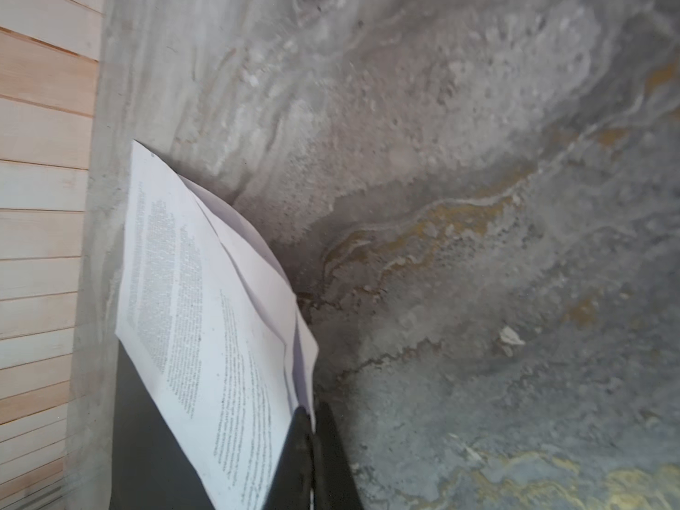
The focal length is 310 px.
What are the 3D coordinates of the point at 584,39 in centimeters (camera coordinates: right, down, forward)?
(6.9, -5.7, 9.4)

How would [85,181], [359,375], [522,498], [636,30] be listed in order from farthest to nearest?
1. [85,181]
2. [359,375]
3. [522,498]
4. [636,30]

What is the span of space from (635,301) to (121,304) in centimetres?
40.4

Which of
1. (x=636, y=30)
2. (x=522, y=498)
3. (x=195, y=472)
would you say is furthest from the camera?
(x=195, y=472)

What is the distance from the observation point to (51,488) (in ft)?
2.225

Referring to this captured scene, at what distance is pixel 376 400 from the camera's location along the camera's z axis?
14.4 cm

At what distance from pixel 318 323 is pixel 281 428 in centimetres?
7.1

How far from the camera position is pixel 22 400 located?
20.53 inches

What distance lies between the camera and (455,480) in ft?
0.415

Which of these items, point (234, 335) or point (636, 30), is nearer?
point (636, 30)

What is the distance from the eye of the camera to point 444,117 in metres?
0.117

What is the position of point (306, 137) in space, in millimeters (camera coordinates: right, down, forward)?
(-18, -56, 155)

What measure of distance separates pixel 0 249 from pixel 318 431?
0.556m

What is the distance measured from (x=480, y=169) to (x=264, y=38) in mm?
136

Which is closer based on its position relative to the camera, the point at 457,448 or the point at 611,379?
the point at 611,379

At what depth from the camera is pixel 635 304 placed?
0.308 ft

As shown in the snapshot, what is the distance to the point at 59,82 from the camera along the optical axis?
336 millimetres

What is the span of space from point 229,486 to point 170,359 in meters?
0.109

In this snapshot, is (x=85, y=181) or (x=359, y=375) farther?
(x=85, y=181)

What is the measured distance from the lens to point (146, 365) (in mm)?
298

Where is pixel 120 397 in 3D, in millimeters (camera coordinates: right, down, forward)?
(-267, 161, 353)

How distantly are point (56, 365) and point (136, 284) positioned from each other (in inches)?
16.92

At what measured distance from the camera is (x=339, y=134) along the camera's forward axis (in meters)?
0.143
